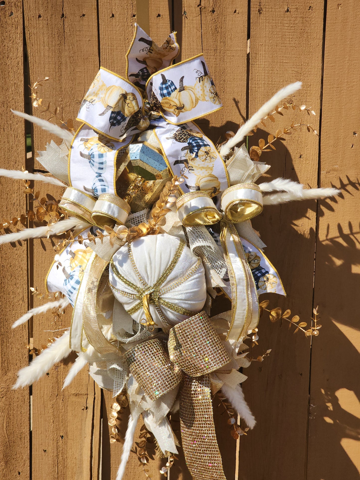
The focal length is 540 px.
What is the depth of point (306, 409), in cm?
113.3
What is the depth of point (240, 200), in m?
0.894
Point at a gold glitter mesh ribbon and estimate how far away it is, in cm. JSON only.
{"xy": [196, 346], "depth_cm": 89.2}
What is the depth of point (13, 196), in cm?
111.1
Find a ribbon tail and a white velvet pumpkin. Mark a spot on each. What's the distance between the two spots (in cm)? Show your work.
Ribbon tail: pixel (239, 285), depth ≈ 91.4 cm
White velvet pumpkin: pixel (152, 271), depth ≈ 87.4 cm
Gap in the image plane ≈ 14.7 cm
Depth gap = 91.4 − 87.4 = 4.0 cm
Straight-line distance = √(gap in the image plane² + depth gap²) = √(14.7² + 4.0²) = 15.2 cm
